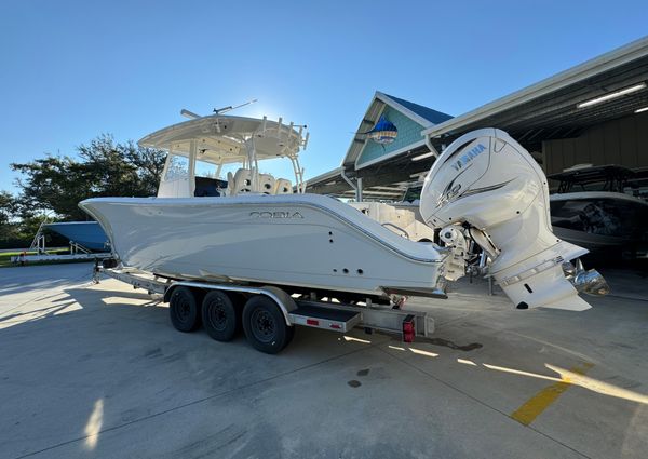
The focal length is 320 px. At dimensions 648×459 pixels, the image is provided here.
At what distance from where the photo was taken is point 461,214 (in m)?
3.32

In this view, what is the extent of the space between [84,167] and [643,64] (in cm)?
2756

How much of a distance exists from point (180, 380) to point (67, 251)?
63.7 ft

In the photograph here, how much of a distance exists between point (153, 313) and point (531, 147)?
46.7 ft

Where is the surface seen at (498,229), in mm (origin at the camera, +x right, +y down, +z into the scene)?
(1794, 0, 3312)

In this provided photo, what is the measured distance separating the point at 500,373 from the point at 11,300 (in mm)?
9002

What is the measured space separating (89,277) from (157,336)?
766cm

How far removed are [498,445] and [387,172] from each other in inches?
614

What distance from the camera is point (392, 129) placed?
13.6 m

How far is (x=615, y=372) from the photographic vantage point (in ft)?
10.1

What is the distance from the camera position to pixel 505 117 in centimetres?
863

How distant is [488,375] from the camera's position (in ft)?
10.1

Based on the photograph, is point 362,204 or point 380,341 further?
point 362,204

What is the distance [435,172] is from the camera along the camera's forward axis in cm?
355

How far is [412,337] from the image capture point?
322 cm

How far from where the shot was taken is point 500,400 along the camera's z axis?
262 cm

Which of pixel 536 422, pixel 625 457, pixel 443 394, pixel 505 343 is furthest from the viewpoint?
pixel 505 343

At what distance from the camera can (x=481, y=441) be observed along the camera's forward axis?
210 cm

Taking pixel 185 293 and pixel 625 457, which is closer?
pixel 625 457

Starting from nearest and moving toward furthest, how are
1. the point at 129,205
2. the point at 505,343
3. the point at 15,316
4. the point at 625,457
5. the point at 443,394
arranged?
the point at 625,457, the point at 443,394, the point at 505,343, the point at 129,205, the point at 15,316

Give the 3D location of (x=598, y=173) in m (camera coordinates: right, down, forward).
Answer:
(7.73, -1.58, 9.06)

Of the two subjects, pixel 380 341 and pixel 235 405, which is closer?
pixel 235 405

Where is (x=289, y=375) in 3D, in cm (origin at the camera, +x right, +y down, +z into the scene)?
(-33, 141, 312)
